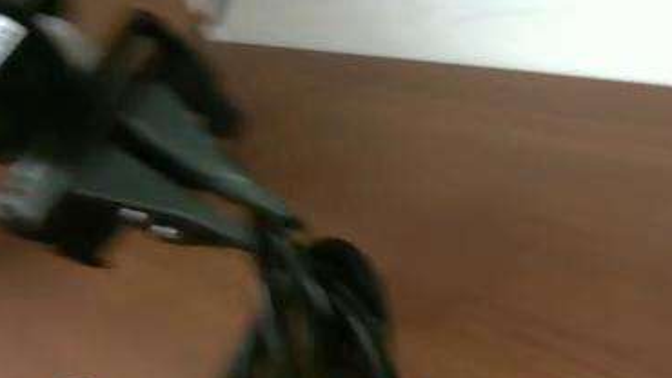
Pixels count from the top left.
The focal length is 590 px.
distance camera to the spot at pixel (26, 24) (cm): 19
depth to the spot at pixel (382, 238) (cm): 64
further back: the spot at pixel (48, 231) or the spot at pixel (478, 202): spot at pixel (478, 202)
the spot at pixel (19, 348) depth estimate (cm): 70
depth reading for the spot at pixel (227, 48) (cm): 115
